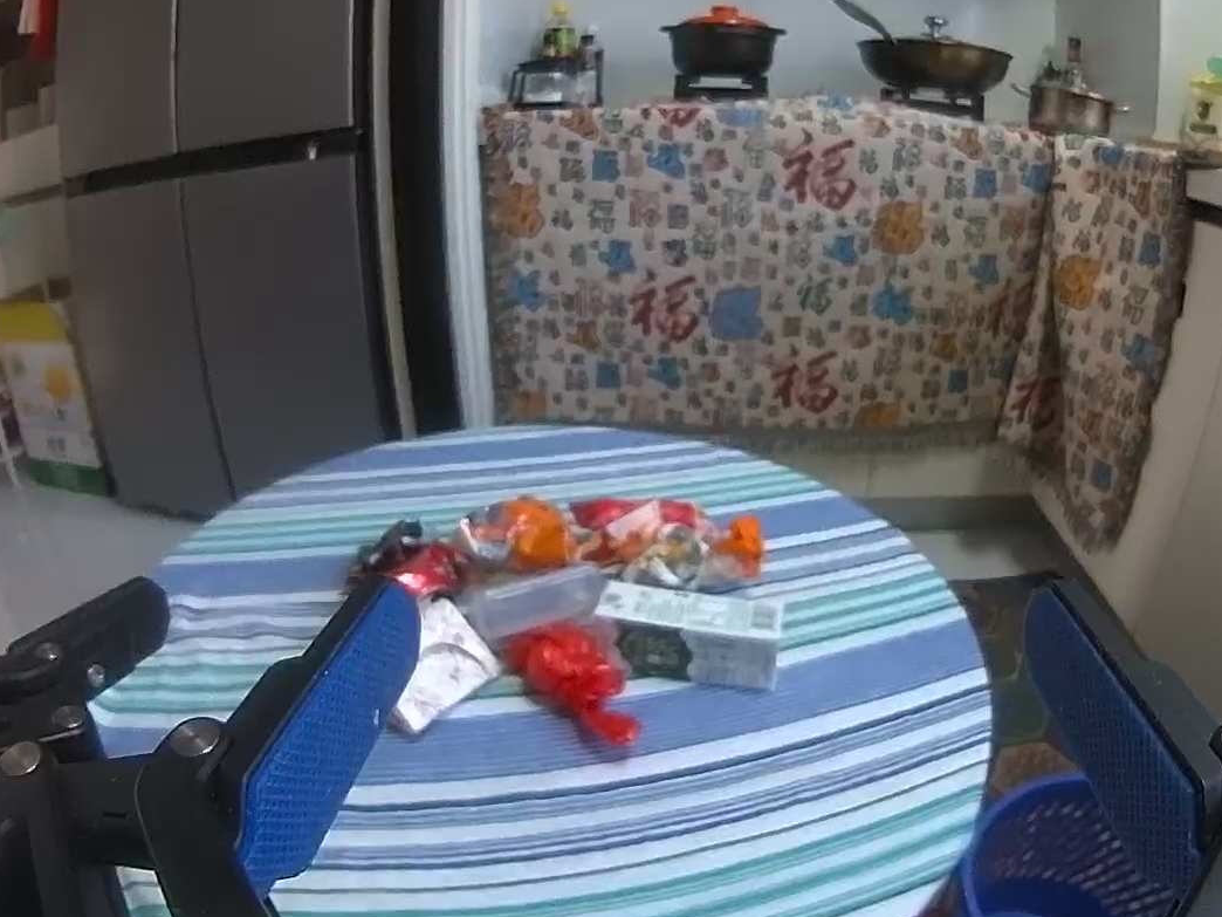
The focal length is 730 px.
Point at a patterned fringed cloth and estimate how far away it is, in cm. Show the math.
Location: (883, 275)
Endpoints: (787, 437), (853, 102)
Size in the image = √((853 - 787)² + (437 - 102)²) = 341 px
True size ≈ 59.6 cm
Depth = focal length · true size / size in the image = 730 · 59.6 / 341 = 127.6 cm
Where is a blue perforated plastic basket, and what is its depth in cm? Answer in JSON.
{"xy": [1058, 910], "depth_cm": 57.6}
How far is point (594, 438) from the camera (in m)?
0.798
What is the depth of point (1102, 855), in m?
0.551
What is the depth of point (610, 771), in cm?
37.4
